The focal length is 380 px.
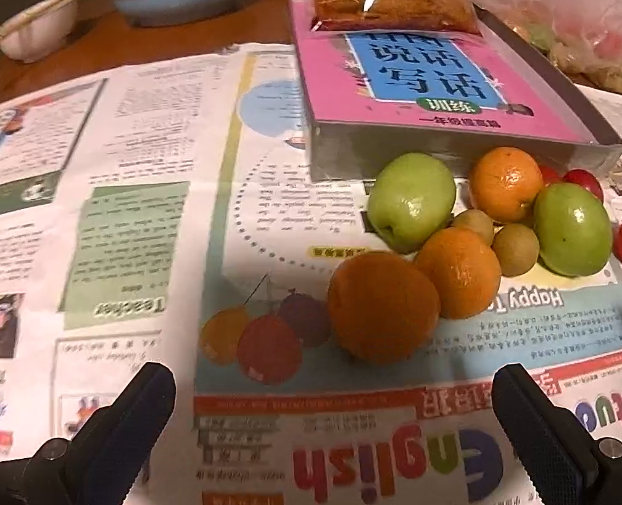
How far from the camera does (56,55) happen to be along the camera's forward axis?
32.6 cm

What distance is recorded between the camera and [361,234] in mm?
185

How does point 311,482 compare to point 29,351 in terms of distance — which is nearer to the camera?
point 311,482

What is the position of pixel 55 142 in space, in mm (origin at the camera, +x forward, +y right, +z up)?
(227, -191, 81)

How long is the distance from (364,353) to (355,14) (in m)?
0.309

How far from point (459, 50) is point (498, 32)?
0.227 feet

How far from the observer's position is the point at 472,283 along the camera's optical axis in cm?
14.2

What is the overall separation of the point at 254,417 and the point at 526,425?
9.5 cm

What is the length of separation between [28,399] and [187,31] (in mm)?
366

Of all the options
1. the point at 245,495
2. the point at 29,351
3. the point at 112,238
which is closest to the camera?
the point at 245,495

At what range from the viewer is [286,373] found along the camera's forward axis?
143 mm

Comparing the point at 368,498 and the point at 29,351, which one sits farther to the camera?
the point at 29,351

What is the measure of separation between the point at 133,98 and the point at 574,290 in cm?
32.7

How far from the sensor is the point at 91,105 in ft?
0.835

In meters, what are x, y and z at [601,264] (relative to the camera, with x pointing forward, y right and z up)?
(0.153, 0.147, -0.006)

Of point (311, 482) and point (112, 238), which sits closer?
point (311, 482)

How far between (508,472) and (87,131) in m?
0.320

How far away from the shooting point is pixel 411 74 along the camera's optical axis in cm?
26.9

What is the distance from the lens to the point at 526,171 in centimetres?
16.8

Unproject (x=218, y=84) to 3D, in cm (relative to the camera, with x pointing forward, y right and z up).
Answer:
(26.7, -7.3, 12.9)

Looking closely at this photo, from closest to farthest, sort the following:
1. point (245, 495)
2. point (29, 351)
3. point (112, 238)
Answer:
1. point (245, 495)
2. point (29, 351)
3. point (112, 238)

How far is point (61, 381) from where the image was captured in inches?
5.25

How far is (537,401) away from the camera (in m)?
0.078
